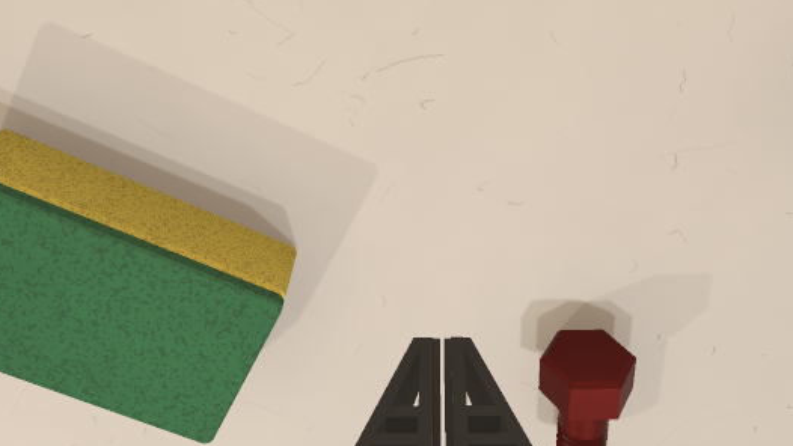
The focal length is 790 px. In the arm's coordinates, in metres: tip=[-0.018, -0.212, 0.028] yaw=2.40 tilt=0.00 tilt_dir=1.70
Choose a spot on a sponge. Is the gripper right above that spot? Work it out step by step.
Sponge: at (103, 287)
Where the gripper would land: (438, 127)
Error right in the picture ~ -0.110 m
Error up in the picture ~ -0.040 m
Picture right, in the arm's axes = (cos(yaw), sin(yaw)) = (cos(2.40), sin(2.40)) = (-0.737, 0.675)
Picture up, in the arm's axes = (-sin(yaw), cos(yaw)) = (-0.675, -0.737)
Move = error right * picture right + error up * picture up = -0.110 * (-0.737, 0.675) + (-0.040) * (-0.675, -0.737) = (0.108, -0.045) m
Target = tip + move = (-0.018, -0.212) + (0.108, -0.045) = (0.090, -0.257) m
Distance to move = sqrt(0.108**2 + (-0.045)**2) = 0.117 m
Lined up (within 0.02 m)? 0.117 >= 0.02, so no
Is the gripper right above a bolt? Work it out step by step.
Bolt: at (585, 395)
Where the gripper would land: (438, 127)
Error right in the picture ~ 0.052 m
Error up in the picture ~ -0.092 m
Picture right, in the arm's axes = (cos(yaw), sin(yaw)) = (cos(2.40), sin(2.40)) = (-0.737, 0.675)
Picture up, in the arm's axes = (-sin(yaw), cos(yaw)) = (-0.675, -0.737)
Move = error right * picture right + error up * picture up = 0.052 * (-0.737, 0.675) + (-0.092) * (-0.675, -0.737) = (0.024, 0.103) m
Target = tip + move = (-0.018, -0.212) + (0.024, 0.103) = (0.006, -0.109) m
Distance to move = sqrt(0.024**2 + 0.103**2) = 0.106 m
Lined up (within 0.02 m)? 0.106 >= 0.02, so no
